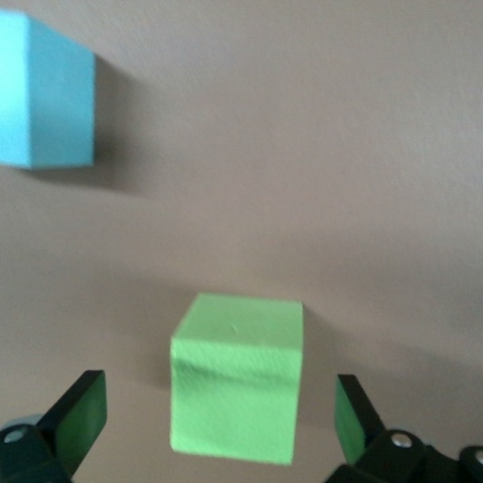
In a straight line, how far is the blue block at (7, 91) from the fingertips? (Unit: mm) Tell me briefly.
Answer: Approximately 151 mm.
How far does the camera sit from the green block at (236, 387)? (Unit: mm) Tell me briefly.
Answer: Close to 174 mm.
how far sideways is the green block at (236, 387) from the tool tip
(Unit: mm) Tell me briefly.
Answer: Just about 6 mm to the right.
